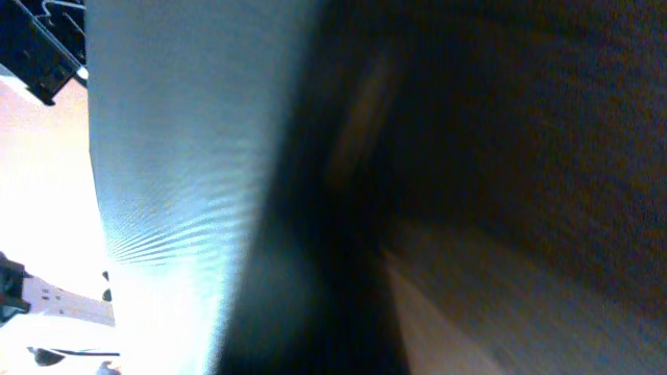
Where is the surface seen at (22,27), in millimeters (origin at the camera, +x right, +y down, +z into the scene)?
(-167, -86, 182)

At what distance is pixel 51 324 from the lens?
1.314ft

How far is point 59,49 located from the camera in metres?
0.195

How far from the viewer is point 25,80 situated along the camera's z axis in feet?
0.634

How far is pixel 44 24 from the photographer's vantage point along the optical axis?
184 millimetres

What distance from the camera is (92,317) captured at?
0.433 m

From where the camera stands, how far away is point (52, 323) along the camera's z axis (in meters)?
0.399

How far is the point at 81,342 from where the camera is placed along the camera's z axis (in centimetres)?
44.2

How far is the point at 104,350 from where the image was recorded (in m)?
0.474

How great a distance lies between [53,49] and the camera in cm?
19.4
